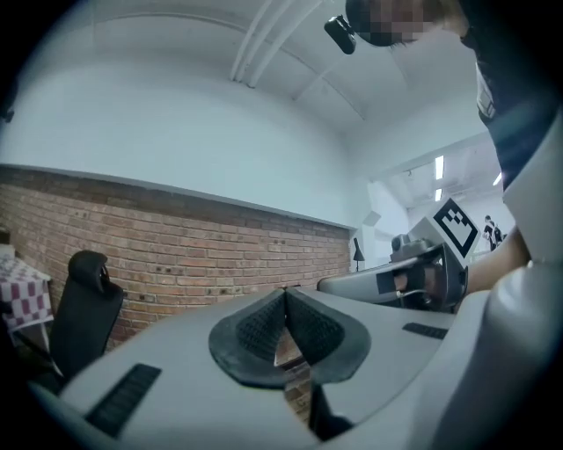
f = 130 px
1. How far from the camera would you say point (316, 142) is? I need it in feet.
4.7 feet
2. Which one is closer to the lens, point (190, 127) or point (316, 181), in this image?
Point (190, 127)
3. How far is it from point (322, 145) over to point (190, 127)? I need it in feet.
4.7 feet
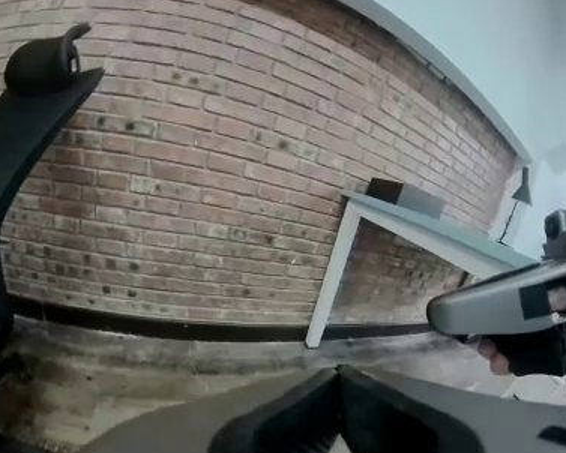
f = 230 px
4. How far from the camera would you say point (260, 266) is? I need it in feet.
2.9 feet
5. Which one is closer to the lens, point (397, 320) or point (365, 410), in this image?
Point (365, 410)
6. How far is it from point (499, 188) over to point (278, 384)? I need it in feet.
5.8 feet
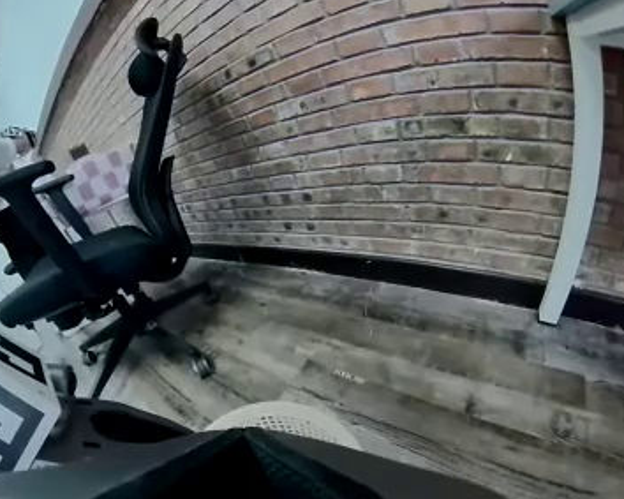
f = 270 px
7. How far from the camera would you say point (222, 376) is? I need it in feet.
2.3 feet
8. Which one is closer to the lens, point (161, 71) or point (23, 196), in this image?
Point (23, 196)
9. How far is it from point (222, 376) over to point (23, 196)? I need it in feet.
2.3 feet
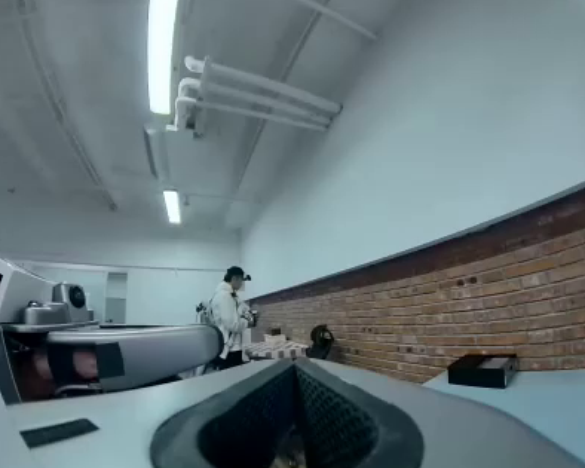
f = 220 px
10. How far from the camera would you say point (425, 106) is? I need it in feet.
3.5 feet
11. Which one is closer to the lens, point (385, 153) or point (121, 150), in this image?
Point (385, 153)
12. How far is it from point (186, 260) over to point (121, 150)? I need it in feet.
8.4 feet
